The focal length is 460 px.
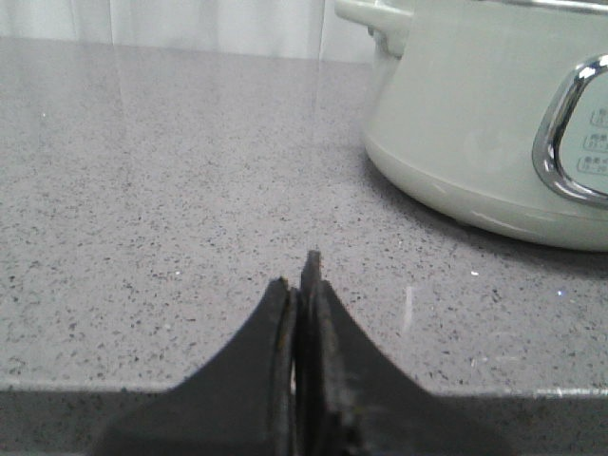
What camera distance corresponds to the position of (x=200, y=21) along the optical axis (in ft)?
2.335

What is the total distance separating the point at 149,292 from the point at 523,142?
0.661 ft

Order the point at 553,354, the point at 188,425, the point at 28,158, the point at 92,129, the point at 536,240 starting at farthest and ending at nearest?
the point at 92,129, the point at 28,158, the point at 536,240, the point at 553,354, the point at 188,425

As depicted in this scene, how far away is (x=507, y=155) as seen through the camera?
0.247 metres

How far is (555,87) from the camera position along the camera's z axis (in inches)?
8.85

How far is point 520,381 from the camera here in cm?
19.2

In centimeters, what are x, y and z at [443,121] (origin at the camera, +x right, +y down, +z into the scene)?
(7.9, -4.9, 26.5)

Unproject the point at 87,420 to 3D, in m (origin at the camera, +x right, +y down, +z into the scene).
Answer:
(-0.081, 0.080, 0.176)

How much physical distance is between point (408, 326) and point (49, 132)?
33.8 cm

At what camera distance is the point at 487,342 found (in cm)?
21.1

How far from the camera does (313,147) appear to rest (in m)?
0.409

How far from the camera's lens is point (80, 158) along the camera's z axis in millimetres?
353

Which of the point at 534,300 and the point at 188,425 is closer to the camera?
the point at 188,425

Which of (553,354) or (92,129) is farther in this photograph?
(92,129)

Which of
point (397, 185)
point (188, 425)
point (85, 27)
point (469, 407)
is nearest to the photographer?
point (188, 425)

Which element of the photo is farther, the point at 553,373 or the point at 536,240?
the point at 536,240

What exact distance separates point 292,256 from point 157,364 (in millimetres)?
95

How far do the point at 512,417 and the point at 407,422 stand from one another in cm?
15.4

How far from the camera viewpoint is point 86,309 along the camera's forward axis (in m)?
0.211

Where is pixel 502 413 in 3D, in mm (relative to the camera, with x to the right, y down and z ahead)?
(78, 82, 186)

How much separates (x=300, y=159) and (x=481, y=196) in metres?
0.162

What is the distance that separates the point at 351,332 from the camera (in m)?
0.093

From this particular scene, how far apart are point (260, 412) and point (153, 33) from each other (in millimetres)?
753
